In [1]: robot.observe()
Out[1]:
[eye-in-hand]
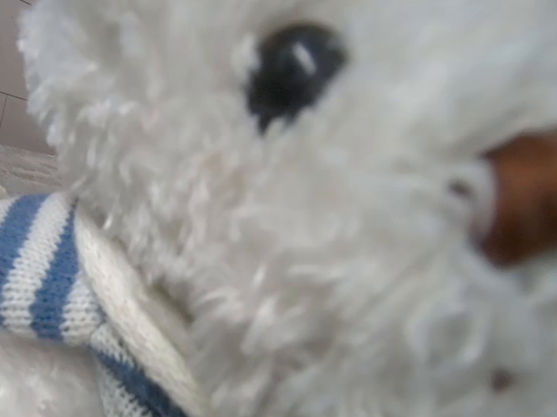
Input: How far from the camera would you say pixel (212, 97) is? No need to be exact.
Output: Maybe 70 mm.
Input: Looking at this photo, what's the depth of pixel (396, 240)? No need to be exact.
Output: Close to 62 mm.
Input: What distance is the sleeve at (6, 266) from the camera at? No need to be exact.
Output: The camera is 72 mm from the sleeve at (6, 266).
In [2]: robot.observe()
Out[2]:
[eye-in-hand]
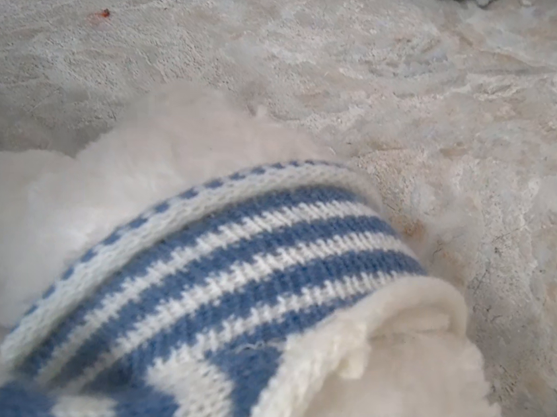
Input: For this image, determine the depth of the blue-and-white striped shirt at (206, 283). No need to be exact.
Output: Maybe 92 mm.
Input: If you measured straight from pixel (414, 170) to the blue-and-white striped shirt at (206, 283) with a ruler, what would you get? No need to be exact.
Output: Best guess: 200 mm.
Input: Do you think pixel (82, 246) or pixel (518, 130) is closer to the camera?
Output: That would be pixel (82, 246).
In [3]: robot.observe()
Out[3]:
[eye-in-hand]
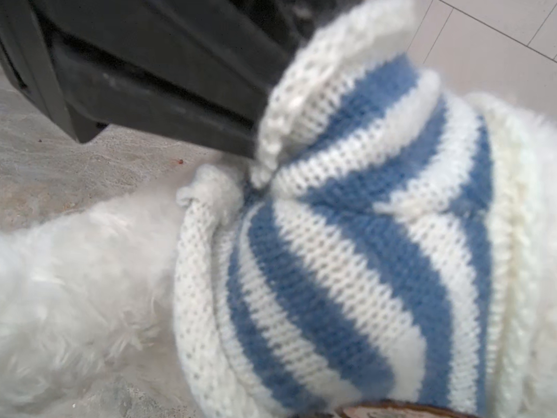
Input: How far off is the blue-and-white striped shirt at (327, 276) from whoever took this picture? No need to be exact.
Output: 64 mm.
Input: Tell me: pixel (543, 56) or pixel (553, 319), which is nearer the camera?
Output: Pixel (553, 319).
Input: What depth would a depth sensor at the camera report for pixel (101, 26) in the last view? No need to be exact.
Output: Roughly 65 mm.
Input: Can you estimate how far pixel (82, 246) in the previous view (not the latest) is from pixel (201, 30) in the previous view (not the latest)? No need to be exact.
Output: About 274 mm apart.
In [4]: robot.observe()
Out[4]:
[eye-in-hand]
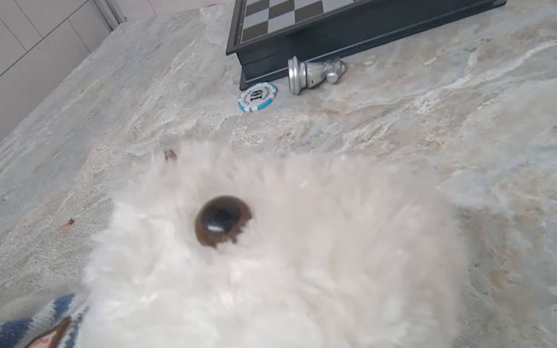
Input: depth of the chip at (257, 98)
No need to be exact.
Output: It's about 382 mm away.
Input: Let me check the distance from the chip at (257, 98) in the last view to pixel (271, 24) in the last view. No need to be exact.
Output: Close to 70 mm.
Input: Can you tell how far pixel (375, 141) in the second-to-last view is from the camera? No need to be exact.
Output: It's 66 mm away.
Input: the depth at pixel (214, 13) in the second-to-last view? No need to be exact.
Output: Approximately 62 mm.
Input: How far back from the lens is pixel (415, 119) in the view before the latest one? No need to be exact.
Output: Maybe 71 mm.
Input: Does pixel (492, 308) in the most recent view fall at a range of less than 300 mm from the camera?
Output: Yep.
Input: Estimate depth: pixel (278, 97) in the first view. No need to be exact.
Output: I'd estimate 67 mm.
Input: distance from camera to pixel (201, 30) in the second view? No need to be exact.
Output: Depth: 351 mm.
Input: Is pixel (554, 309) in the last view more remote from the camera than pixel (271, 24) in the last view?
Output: Nope.
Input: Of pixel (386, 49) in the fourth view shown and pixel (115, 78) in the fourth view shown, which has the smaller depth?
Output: Pixel (386, 49) in the fourth view shown is closer.
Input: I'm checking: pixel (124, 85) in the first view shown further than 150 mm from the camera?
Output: Nope.
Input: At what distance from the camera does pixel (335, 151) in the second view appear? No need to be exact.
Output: 278 mm or so.
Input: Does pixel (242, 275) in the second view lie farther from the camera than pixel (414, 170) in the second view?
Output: Nope.
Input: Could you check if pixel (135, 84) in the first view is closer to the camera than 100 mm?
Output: Yep.
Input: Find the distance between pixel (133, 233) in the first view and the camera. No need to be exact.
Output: 72 mm from the camera.
